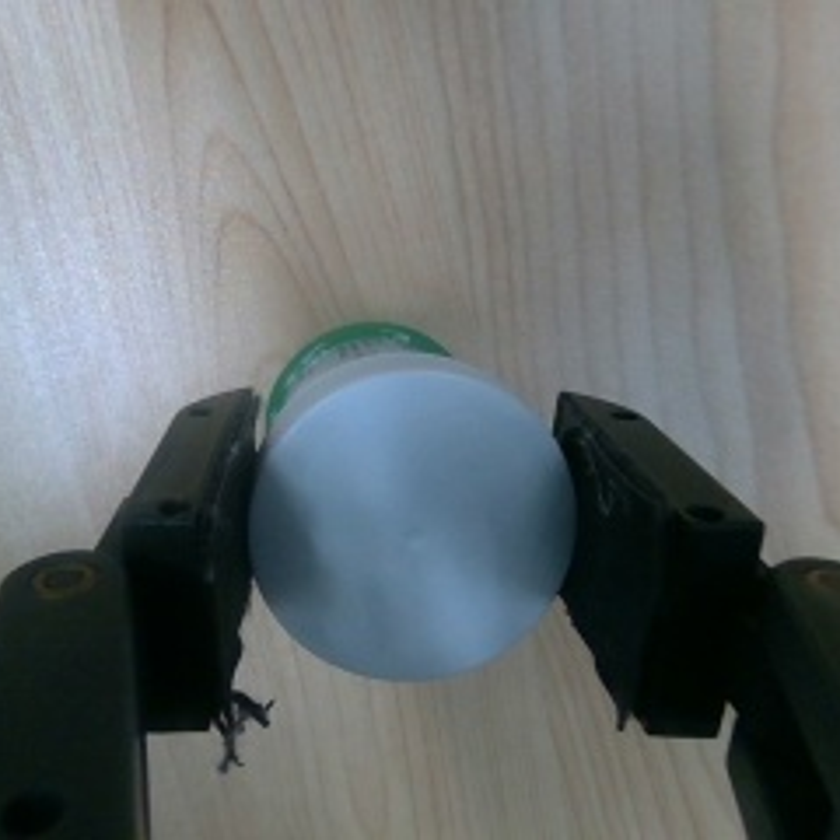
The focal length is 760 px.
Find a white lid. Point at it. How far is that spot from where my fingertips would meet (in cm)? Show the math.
Where the fingertips would meet: pixel (387, 463), depth ≈ 11.2 cm
White lid: pixel (414, 502), depth ≈ 8.7 cm
Forward = object depth - fingertip depth = 8.7 - 11.2 = -2.5 cm
Right of the fingertips ≈ 0.1 cm
Down from the fingertips ≈ 0.3 cm
Straight-line distance = √(forward² + right² + down²) = √((-2.5)² + 0.1² + 0.3²) = 2.5 cm
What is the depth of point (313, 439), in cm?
8.7
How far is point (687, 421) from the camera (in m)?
0.171
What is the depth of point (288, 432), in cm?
8.7
